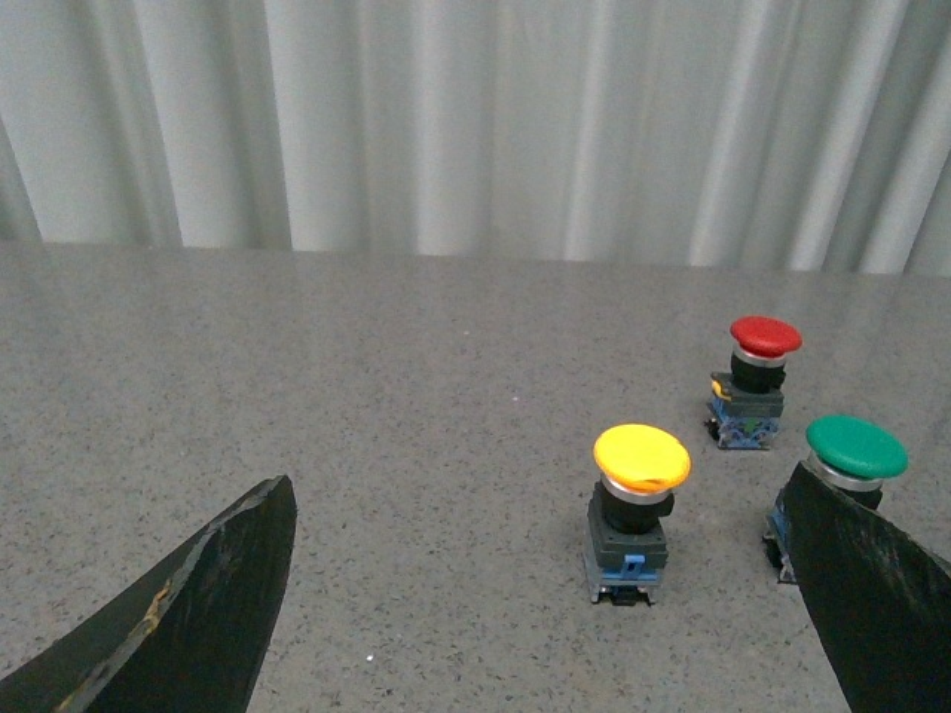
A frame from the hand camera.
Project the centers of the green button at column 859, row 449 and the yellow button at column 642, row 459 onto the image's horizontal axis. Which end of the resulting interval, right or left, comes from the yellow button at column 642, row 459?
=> left
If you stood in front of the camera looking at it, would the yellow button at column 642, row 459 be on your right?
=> no
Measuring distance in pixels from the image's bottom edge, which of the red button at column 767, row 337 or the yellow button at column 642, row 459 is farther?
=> the red button
